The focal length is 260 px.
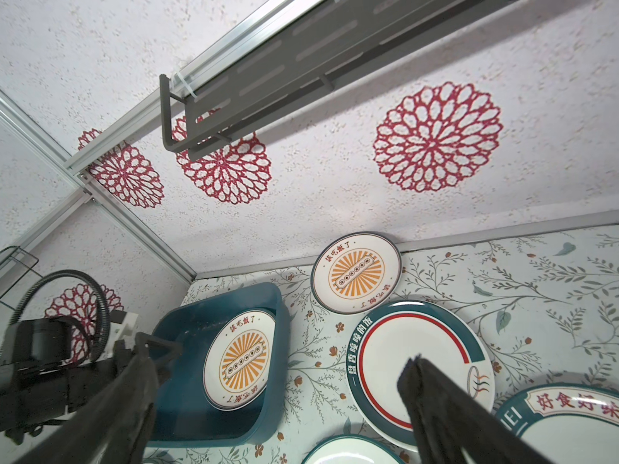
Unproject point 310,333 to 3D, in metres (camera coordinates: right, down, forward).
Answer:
(-0.001, 0.175, 0.487)

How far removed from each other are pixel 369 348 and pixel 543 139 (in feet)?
1.211

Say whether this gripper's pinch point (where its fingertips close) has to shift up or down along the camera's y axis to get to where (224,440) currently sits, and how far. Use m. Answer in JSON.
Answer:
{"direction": "down", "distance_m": 0.220}

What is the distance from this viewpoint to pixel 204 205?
602 mm

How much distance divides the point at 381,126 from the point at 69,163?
2.218ft

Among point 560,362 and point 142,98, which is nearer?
point 560,362

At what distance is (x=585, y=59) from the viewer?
1.047 feet

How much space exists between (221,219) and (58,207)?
0.365m

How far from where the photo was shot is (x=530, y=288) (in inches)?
15.22

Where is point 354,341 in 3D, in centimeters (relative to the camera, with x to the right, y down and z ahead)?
(6.9, 16.3, 42.5)

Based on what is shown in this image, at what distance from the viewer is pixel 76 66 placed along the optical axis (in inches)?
16.32

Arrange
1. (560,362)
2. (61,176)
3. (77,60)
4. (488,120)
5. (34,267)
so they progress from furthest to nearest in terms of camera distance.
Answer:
(61,176) → (34,267) → (77,60) → (488,120) → (560,362)

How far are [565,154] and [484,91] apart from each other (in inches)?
5.96

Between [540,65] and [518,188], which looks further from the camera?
[518,188]

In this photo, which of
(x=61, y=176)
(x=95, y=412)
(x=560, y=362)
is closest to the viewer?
(x=95, y=412)

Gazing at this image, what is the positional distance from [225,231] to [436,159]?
1.593 ft

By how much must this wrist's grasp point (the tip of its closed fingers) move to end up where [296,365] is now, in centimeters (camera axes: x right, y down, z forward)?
(-1.5, 17.0, 36.3)

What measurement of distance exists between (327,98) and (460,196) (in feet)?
0.909

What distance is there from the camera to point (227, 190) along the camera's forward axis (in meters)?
0.559

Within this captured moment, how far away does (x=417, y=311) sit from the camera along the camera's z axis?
0.419m

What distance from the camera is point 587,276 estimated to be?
14.52 inches

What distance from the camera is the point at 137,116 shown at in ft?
1.391

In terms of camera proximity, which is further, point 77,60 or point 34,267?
point 34,267

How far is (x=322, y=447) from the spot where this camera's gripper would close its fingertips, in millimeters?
338

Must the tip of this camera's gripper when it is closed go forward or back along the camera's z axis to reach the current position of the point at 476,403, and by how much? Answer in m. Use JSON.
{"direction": "back", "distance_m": 0.019}

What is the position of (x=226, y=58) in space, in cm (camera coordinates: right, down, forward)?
(-11.4, -22.1, 34.0)

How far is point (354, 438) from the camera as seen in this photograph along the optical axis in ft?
1.128
